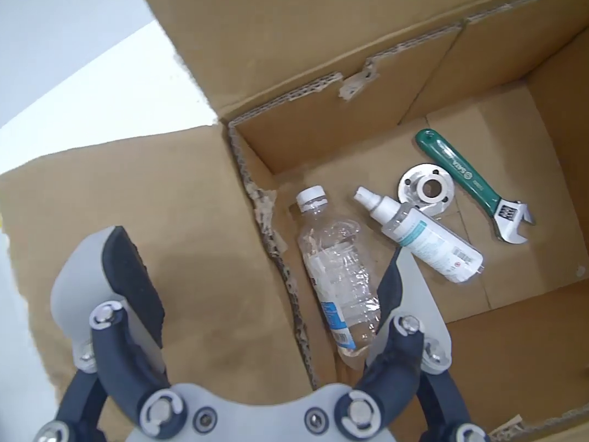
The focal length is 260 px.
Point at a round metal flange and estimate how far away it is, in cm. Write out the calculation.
Position in the image: (427, 186)
Endpoints: (403, 175), (452, 200)
Size in pixels = sqrt((452 - 403)^2 + (200 - 175)^2) = 55 px
Physical size ≈ 5.7 cm
Depth = focal length * physical size / size in pixels = 260 * 5.7 / 55 = 26.9 cm
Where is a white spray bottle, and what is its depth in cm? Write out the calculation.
Position in the image: (434, 244)
Endpoints: (357, 190), (475, 273)
Size in pixels = sqrt((475 - 357)^2 + (273 - 190)^2) = 144 px
Physical size ≈ 13.6 cm
Depth = focal length * physical size / size in pixels = 260 * 13.6 / 144 = 24.6 cm
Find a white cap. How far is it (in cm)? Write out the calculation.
Position in the image: (383, 208)
Endpoints: (356, 191), (394, 215)
Size in pixels = sqrt((394 - 356)^2 + (215 - 191)^2) = 45 px
Physical size ≈ 4.4 cm
Depth = focal length * physical size / size in pixels = 260 * 4.4 / 45 = 25.4 cm
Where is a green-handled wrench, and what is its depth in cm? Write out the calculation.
Position in the image: (507, 214)
Endpoints: (432, 130), (517, 226)
Size in pixels = sqrt((517 - 432)^2 + (226 - 130)^2) = 128 px
Physical size ≈ 13.1 cm
Depth = focal length * physical size / size in pixels = 260 * 13.1 / 128 = 26.6 cm
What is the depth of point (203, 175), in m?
0.152
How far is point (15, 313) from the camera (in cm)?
118.4
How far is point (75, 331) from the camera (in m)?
0.084
